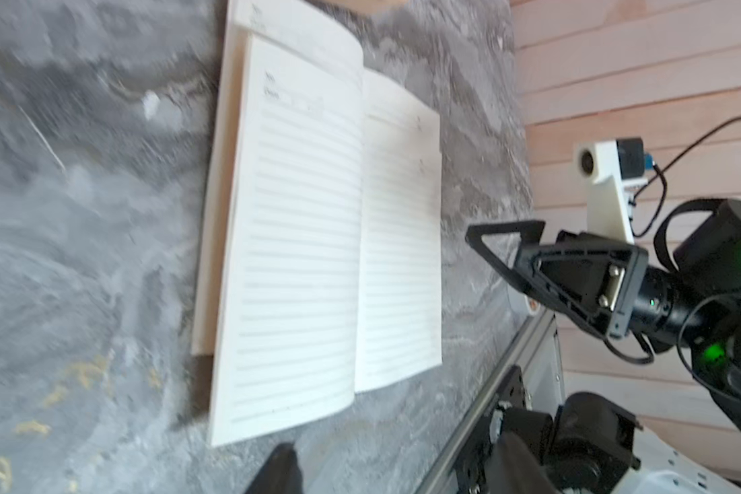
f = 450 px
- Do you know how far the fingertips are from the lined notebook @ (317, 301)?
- 19.6cm.
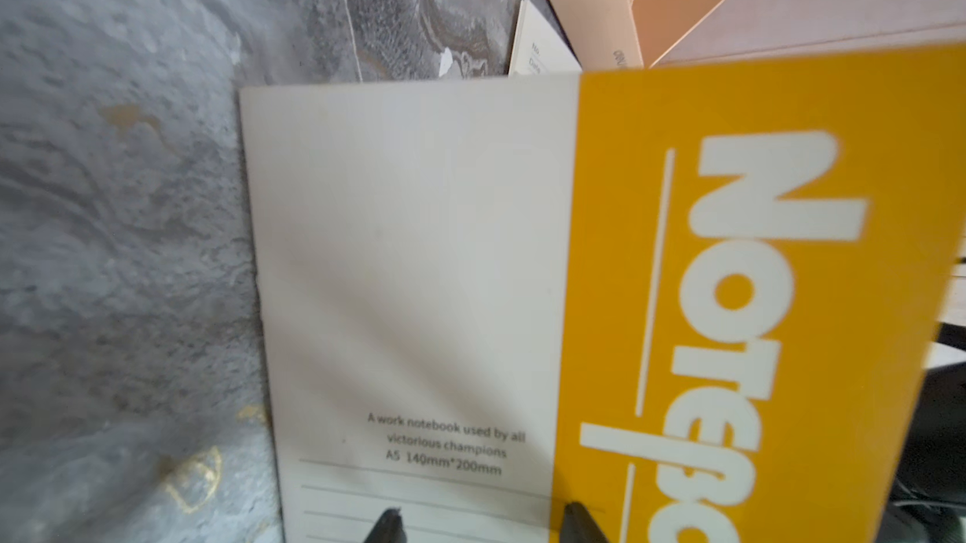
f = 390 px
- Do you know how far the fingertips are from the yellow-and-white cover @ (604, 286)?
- 6.1cm.
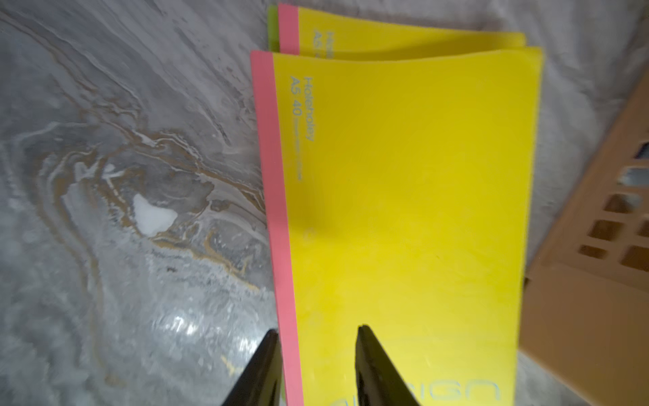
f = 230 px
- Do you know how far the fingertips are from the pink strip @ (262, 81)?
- 10.8cm.
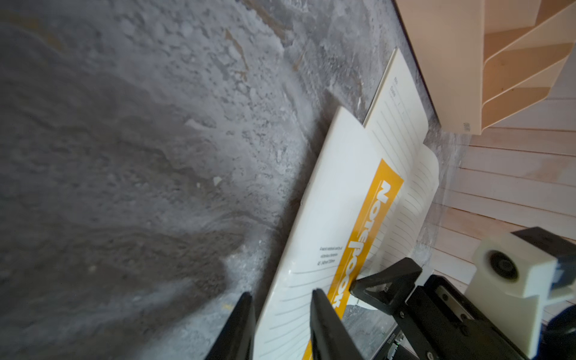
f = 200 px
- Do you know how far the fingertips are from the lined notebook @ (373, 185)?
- 12.5cm.
